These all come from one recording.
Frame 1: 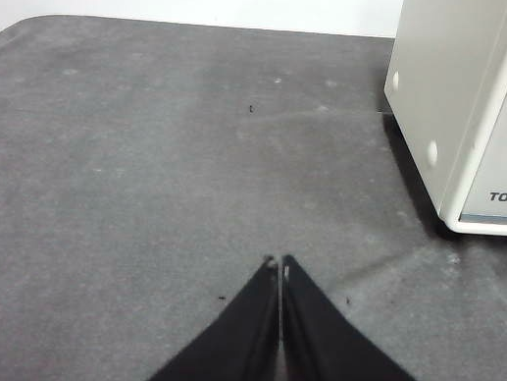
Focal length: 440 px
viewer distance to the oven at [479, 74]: 0.239 metres.
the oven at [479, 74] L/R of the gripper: Right.
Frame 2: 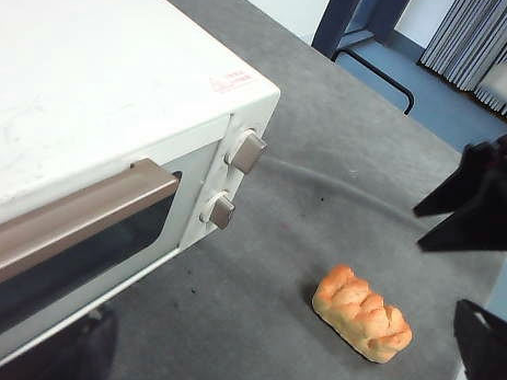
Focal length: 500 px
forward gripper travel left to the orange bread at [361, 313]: 0.316 metres.
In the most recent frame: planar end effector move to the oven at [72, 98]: Left by 0.129 metres, then up by 0.022 metres.
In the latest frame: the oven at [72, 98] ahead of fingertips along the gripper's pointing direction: 0.194 metres.
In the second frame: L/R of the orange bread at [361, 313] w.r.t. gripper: Right.
